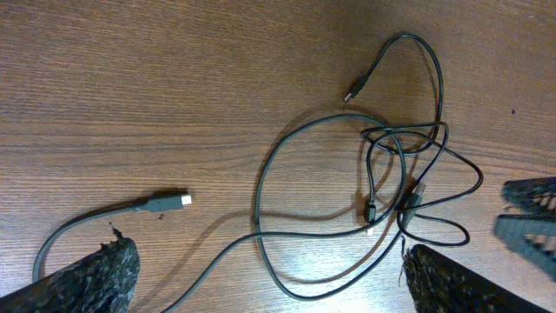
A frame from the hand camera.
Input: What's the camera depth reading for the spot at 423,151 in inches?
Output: 11.1
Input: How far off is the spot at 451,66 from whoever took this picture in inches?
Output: 10.8
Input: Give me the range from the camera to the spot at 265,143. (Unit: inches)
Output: 9.0
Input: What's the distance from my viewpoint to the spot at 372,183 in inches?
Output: 10.3
